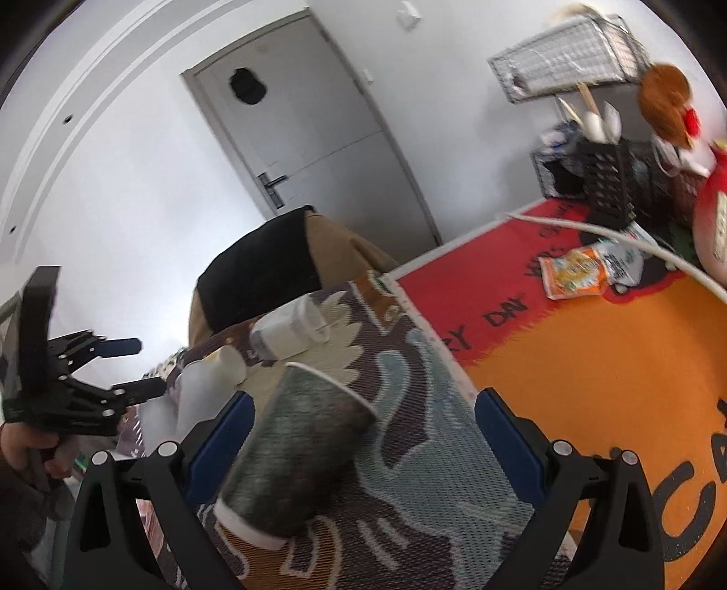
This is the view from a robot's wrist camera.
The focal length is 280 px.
[request] For this image, is the camera closer to point (420, 420) or not, when compared with the patterned mat at (422, 476)?
[reply] no
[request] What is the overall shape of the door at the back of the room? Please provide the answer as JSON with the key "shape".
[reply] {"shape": "rectangular"}
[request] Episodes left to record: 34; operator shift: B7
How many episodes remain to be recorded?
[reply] 34 episodes
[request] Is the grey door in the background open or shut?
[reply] The grey door is shut.
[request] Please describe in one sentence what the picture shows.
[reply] A tilted view from between two dark gripper fingers shows several cups on a patterned cloth, with another gripper held by a hand at the left, a chair and a grey door behind, and assorted household items at the right.
